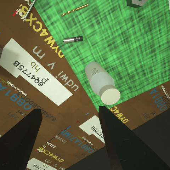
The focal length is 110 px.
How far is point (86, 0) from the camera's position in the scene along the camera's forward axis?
0.22 metres

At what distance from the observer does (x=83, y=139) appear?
0.41 metres

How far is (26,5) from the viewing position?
208mm

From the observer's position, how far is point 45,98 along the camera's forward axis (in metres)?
0.31

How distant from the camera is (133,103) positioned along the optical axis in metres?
0.36

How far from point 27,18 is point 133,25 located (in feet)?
0.77

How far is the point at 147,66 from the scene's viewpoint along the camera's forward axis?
1.008 ft

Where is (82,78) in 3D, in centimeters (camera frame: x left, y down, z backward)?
(0.8, -1.7, -29.6)

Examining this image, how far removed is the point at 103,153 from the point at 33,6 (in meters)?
2.06

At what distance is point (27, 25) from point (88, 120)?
32.2 cm

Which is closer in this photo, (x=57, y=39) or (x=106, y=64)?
(x=57, y=39)

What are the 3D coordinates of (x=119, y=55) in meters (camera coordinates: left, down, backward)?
(-0.086, -0.075, -0.282)

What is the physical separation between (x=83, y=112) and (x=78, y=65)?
159mm

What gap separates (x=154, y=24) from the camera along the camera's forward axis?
0.858ft

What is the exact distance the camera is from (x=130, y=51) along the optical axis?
28.2 cm

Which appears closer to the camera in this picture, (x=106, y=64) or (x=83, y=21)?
(x=83, y=21)

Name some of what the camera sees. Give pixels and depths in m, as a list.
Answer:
- bottle [102, 83]: 0.182 m
- battery [73, 39]: 0.239 m
